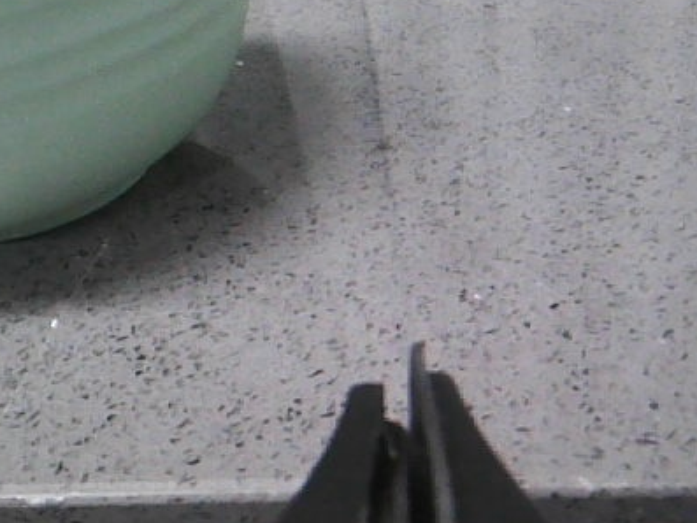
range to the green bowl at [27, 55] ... 0.208 m
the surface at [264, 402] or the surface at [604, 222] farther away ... the surface at [604, 222]
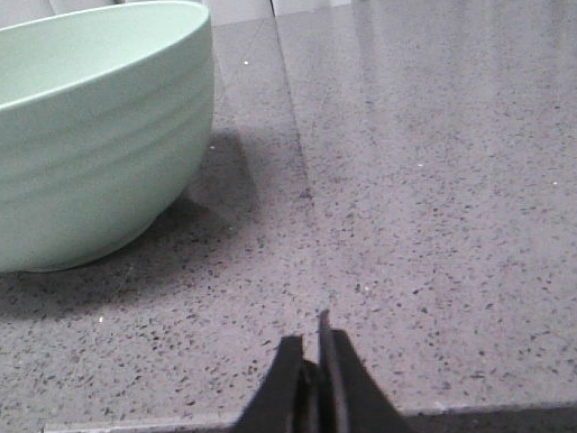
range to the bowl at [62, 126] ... 0.205 m
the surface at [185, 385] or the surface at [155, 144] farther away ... the surface at [155, 144]
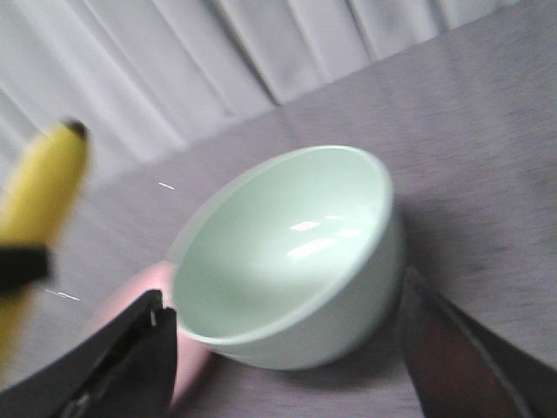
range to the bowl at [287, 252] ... 0.423 m
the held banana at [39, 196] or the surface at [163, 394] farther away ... the held banana at [39, 196]
